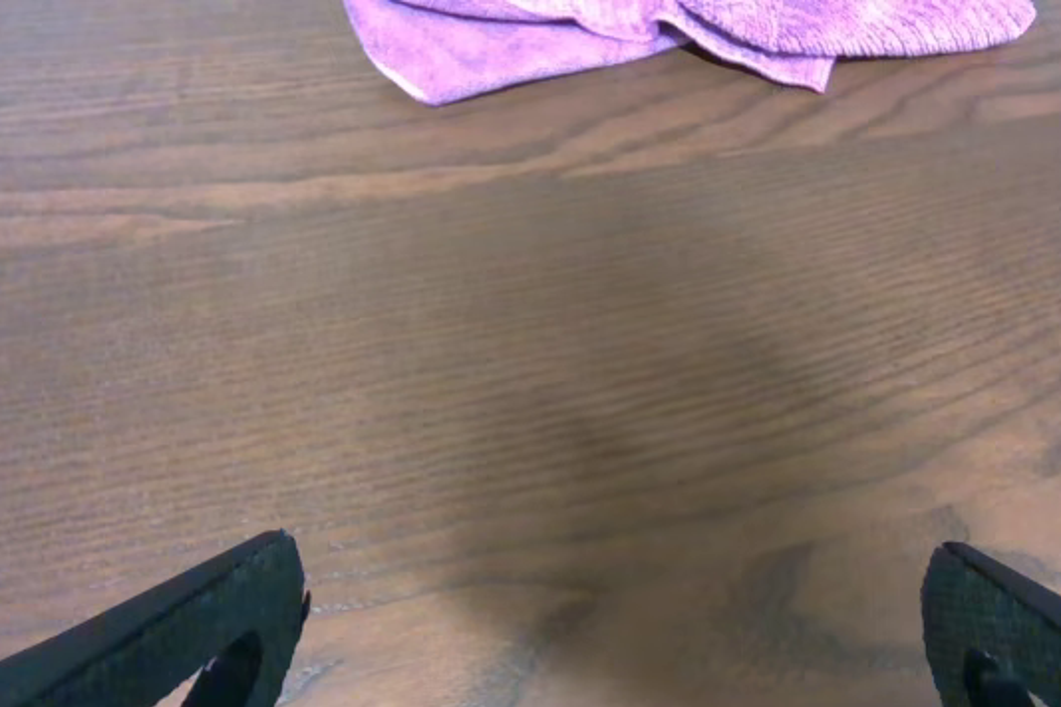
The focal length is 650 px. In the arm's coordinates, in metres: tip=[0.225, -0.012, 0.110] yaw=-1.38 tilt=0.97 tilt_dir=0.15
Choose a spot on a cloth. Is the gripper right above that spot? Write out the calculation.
Cloth: at (457, 48)
Going straight down, the gripper lands at: (588, 668)
Offset right in the image ≈ -0.066 m
Offset up in the image ≈ 0.254 m
Image right, in the arm's axes = (cos(yaw), sin(yaw)) = (cos(-1.38), sin(-1.38)) = (0.190, -0.982)
Image up, in the arm's axes = (-sin(yaw), cos(yaw)) = (0.982, 0.190)
Move = offset right × image right + offset up × image up = -0.066 × (0.190, -0.982) + 0.254 × (0.982, 0.190) = (0.237, 0.113) m
Target = tip + move = (0.225, -0.012) + (0.237, 0.113) = (0.462, 0.101) m
Distance to move = √(0.237² + 0.113²) = 0.263 m
Lined up (within 0.02 m)? 0.263 ≥ 0.02, so no
